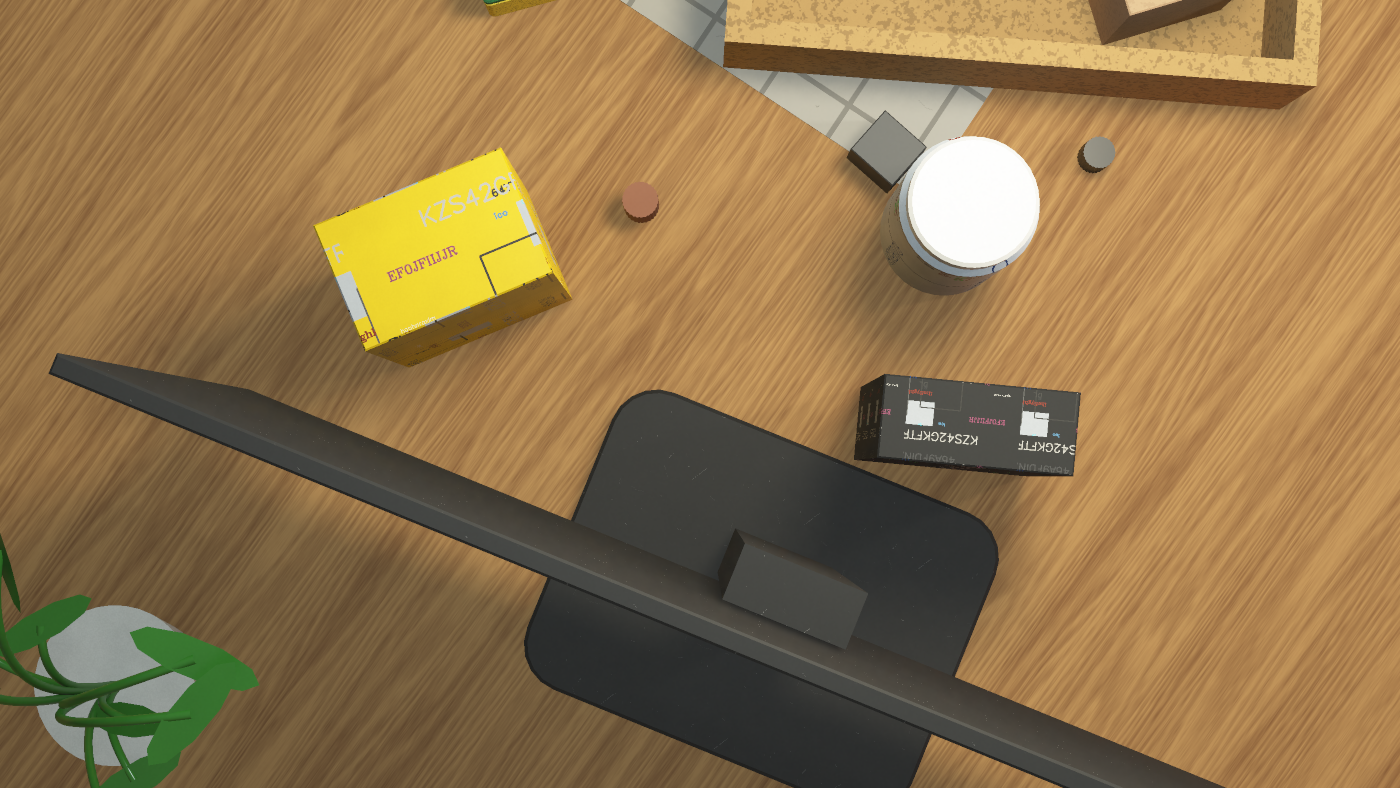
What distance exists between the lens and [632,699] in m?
1.222

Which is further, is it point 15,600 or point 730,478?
point 730,478

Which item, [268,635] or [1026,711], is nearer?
[1026,711]

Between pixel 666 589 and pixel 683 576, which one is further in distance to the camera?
pixel 683 576

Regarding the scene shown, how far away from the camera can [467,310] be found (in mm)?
1083

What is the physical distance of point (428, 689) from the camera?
1.233 meters

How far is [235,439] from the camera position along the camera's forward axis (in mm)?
814

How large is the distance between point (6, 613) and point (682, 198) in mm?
424

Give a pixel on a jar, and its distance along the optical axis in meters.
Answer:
(960, 215), 1.096 meters

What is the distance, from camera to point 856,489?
1.226m

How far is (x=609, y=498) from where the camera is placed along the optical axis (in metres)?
1.226

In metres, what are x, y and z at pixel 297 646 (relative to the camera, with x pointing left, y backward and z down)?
(0.215, -1.233, 0.135)

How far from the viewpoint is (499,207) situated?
3.530 feet

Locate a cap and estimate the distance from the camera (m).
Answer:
(640, 202), 1.215 m

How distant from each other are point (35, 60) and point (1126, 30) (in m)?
0.582

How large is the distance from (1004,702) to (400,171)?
0.430 metres

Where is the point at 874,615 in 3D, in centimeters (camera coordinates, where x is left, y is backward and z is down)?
(-9.2, -122.4, 11.7)

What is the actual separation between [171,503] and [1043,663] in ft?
1.555

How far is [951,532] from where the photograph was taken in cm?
122.5
